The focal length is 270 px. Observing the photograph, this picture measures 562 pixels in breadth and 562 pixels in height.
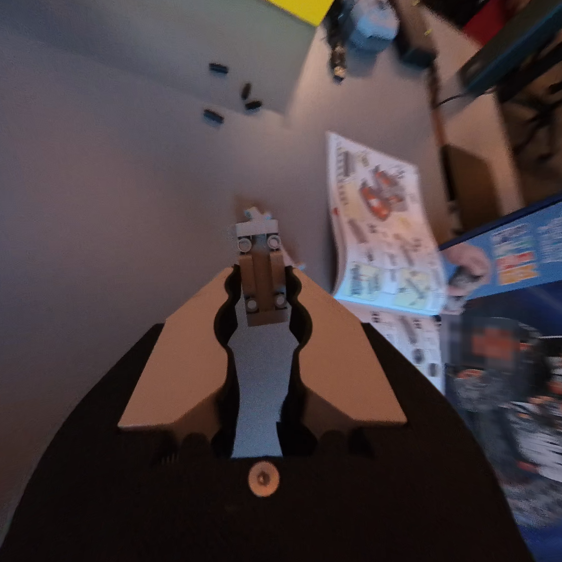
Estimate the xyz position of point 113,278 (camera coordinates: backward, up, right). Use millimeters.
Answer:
(-168, 1, -109)

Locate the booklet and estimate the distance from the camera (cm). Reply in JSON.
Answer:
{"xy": [384, 236], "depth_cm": 26.5}

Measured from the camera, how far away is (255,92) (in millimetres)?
267

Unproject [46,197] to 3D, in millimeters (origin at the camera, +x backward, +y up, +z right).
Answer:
(-164, 52, -149)

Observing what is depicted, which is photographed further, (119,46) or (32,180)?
(119,46)

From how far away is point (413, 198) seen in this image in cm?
32.3

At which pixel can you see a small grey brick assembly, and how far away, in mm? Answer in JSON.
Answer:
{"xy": [261, 277], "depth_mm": 146}

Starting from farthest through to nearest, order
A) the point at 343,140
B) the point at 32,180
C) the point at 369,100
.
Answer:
1. the point at 369,100
2. the point at 343,140
3. the point at 32,180

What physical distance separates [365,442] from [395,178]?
0.322 metres

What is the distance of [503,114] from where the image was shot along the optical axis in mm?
2316

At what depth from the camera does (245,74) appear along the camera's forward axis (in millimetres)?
268

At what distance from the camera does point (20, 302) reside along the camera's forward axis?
14.4 centimetres

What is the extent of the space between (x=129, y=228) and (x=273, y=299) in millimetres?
116

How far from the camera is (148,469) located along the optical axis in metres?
0.049

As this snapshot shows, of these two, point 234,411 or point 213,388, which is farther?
point 234,411

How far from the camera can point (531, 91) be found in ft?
7.803

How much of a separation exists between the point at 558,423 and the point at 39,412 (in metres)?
0.318

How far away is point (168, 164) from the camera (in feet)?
0.679

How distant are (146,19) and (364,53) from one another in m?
0.267
